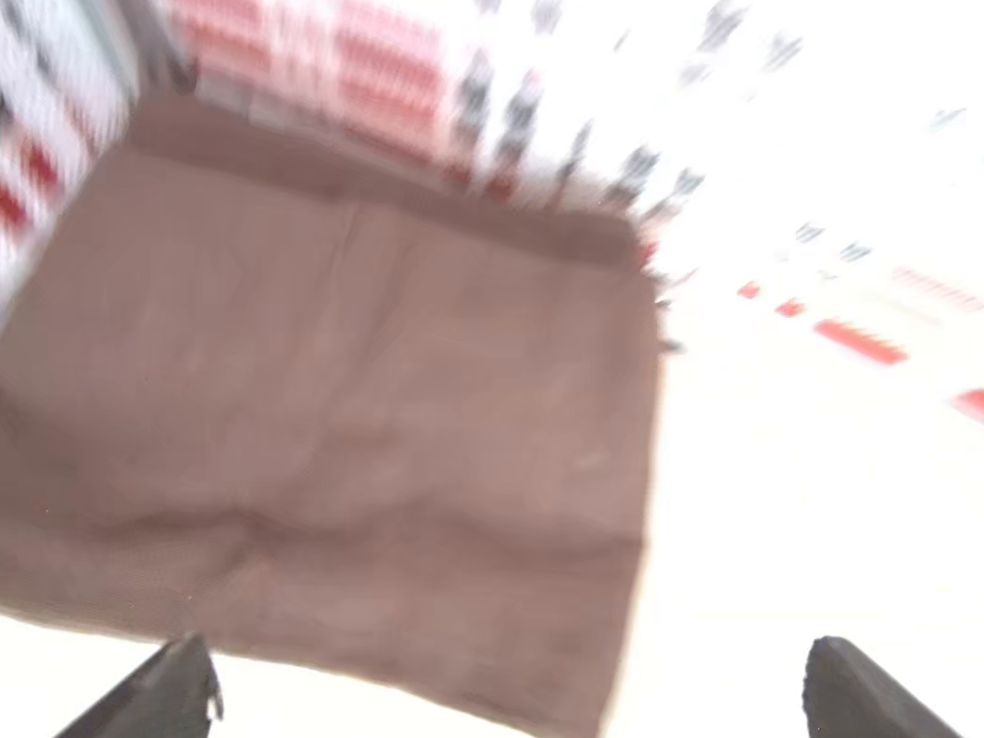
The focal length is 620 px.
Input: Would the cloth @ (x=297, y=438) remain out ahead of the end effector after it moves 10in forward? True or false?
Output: False
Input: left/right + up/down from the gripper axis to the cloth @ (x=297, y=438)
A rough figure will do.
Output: Left by 10cm, then down by 11cm
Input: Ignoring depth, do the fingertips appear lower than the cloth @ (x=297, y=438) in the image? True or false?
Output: True
